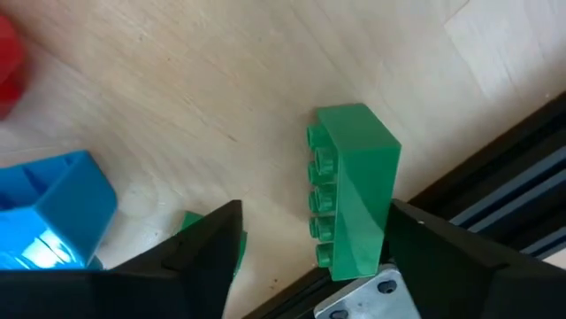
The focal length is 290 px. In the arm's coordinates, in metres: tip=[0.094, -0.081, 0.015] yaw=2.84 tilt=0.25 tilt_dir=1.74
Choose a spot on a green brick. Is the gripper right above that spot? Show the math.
Green brick: pixel (355, 191)
Spot straight below the gripper: (309, 200)
Error right in the picture ≈ 0.012 m
Error up in the picture ≈ 0.014 m
Picture right, in the arm's axes = (cos(yaw), sin(yaw)) = (cos(2.84), sin(2.84)) = (-0.955, 0.297)
Picture up, in the arm's axes = (-sin(yaw), cos(yaw)) = (-0.297, -0.955)
Move = error right * picture right + error up * picture up = 0.012 * (-0.955, 0.297) + 0.014 * (-0.297, -0.955) = (-0.016, -0.010) m
Target = tip + move = (0.094, -0.081) + (-0.016, -0.010) = (0.078, -0.091) m
Distance to move = sqrt((-0.016)^2 + (-0.010)^2) = 0.019 m
Lined up (within 0.02 m)? 0.019 < 0.02, so yes
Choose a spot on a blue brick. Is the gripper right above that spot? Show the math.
Blue brick: pixel (49, 208)
Spot straight below the gripper: (309, 200)
Error right in the picture ≈ -0.084 m
Error up in the picture ≈ 0.016 m (measured in the arm's xy plane; from this camera angle, the point appears below the landing spot)
Picture right, in the arm's axes = (cos(yaw), sin(yaw)) = (cos(2.84), sin(2.84)) = (-0.955, 0.297)
Picture up, in the arm's axes = (-sin(yaw), cos(yaw)) = (-0.297, -0.955)
Move = error right * picture right + error up * picture up = -0.084 * (-0.955, 0.297) + 0.016 * (-0.297, -0.955) = (0.075, -0.040) m
Target = tip + move = (0.094, -0.081) + (0.075, -0.040) = (0.169, -0.121) m
Distance to move = sqrt(0.075^2 + (-0.040)^2) = 0.085 m
Lined up (within 0.02 m)? 0.085 >= 0.02, so no
